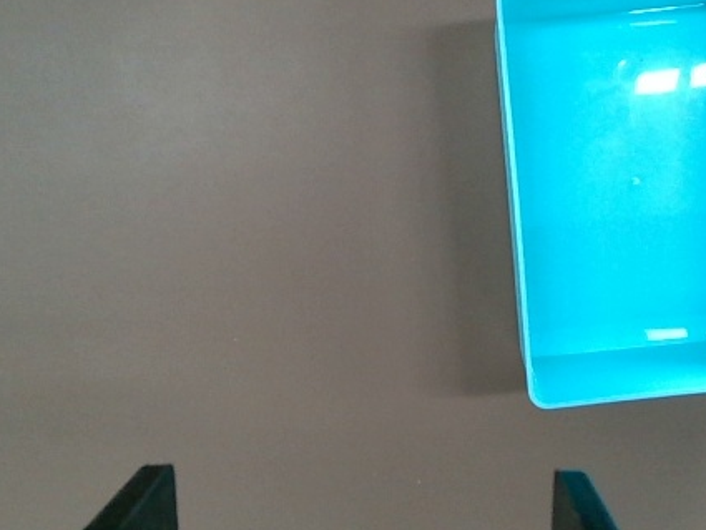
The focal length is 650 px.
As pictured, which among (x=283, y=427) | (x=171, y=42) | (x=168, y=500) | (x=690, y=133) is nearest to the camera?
(x=168, y=500)

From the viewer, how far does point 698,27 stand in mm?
524

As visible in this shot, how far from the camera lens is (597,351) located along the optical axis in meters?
0.572

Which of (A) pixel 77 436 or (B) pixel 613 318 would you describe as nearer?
(B) pixel 613 318

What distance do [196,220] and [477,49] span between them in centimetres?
29.3

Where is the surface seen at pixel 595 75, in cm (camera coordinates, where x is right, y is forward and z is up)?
(21.2, 54.0, 16.6)

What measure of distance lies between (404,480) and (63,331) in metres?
0.348

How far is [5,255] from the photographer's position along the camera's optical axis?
0.621 metres

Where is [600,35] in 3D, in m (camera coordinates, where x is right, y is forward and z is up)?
(0.215, 0.535, 0.199)

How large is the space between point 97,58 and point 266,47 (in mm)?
152

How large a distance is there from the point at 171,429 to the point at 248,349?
10.8cm

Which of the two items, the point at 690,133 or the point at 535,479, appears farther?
the point at 535,479

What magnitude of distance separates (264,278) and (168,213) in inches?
4.12

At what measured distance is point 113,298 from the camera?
2.017ft

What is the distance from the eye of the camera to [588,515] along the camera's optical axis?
12.2cm

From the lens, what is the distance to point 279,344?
1.981 ft

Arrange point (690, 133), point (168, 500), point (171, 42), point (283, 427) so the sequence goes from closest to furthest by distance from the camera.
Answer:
point (168, 500) < point (690, 133) < point (171, 42) < point (283, 427)

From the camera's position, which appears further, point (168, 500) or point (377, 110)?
point (377, 110)

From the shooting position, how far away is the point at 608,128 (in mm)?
545

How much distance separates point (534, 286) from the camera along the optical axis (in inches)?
22.49

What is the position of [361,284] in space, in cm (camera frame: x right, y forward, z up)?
(0.8, 58.8, -1.8)

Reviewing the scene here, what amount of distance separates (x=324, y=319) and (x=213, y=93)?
0.738 feet

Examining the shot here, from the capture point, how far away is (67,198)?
0.607m
